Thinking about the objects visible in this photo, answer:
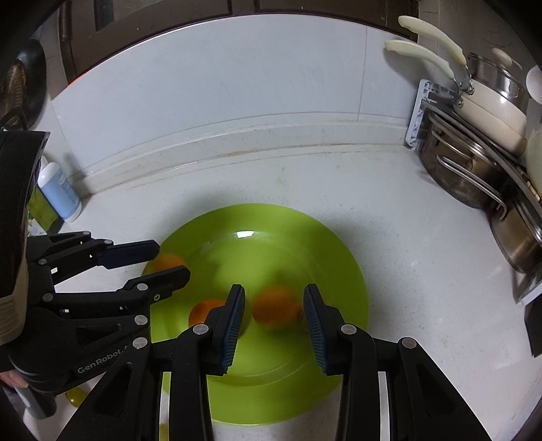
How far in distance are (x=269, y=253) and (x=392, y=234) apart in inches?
6.03

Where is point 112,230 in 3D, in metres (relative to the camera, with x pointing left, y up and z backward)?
(0.254, 0.004, -0.256)

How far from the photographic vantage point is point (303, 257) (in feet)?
0.678

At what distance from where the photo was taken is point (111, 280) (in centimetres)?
20.4

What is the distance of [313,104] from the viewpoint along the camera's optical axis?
0.312 metres

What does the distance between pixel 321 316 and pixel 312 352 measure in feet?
0.293

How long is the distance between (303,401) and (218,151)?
370mm

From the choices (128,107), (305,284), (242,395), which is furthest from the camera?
(128,107)

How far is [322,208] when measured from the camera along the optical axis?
261mm

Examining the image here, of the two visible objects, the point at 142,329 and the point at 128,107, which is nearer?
the point at 142,329

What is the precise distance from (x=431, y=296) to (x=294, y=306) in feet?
0.516

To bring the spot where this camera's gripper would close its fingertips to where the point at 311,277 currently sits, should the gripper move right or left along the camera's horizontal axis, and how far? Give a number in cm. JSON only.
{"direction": "right", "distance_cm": 3.5}

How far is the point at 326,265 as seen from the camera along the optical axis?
19.3 cm

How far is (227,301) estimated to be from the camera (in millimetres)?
101

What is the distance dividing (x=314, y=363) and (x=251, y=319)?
0.068 m

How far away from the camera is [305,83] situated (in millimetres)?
278

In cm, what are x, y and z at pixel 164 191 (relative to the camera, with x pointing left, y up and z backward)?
(17.9, 6.9, -30.3)

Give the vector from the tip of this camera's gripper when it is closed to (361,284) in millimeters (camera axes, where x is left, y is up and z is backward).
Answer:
(-77, -9, -42)

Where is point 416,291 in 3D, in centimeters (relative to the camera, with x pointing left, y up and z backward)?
(-15.4, -6.2, -18.1)

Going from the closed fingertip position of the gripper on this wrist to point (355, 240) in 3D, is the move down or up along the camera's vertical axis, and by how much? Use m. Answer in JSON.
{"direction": "up", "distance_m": 0.029}

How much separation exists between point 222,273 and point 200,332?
0.426 ft

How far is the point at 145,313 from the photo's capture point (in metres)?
0.093

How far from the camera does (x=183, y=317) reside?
174mm

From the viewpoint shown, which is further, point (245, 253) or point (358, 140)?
point (358, 140)

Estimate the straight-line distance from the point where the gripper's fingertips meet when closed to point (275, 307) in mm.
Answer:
35

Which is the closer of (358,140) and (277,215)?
(277,215)

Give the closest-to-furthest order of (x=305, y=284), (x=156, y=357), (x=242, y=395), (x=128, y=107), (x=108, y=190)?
(x=156, y=357) < (x=242, y=395) < (x=305, y=284) < (x=128, y=107) < (x=108, y=190)
